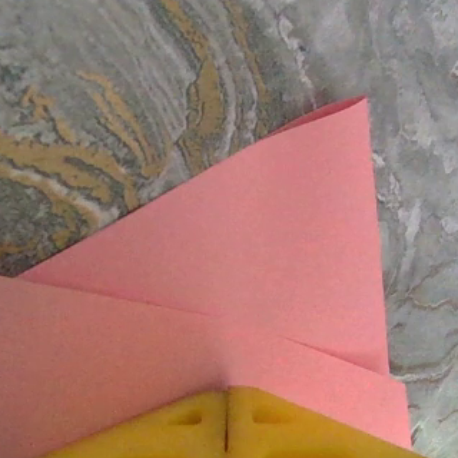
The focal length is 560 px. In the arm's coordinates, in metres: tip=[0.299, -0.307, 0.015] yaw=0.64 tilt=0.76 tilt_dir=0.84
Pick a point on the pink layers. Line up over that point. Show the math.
Pink layers: at (222, 266)
Spot straight below the gripper: (217, 416)
Gap right in the picture ≈ -0.001 m
Gap up in the picture ≈ 0.028 m
Picture right, in the arm's axes = (cos(yaw), sin(yaw)) = (cos(0.64), sin(0.64)) = (0.802, 0.597)
Picture up, in the arm's axes = (-sin(yaw), cos(yaw)) = (-0.597, 0.802)
Move = gap right × picture right + gap up × picture up = -0.001 × (0.802, 0.597) + 0.028 × (-0.597, 0.802) = (-0.018, 0.022) m
New position = tip + move = (0.299, -0.307) + (-0.018, 0.022) = (0.281, -0.285) m
Distance to move = √((-0.018)² + 0.022²) = 0.028 m
Lined up before the move (within 0.02 m)? 0.028 ≥ 0.02, so no
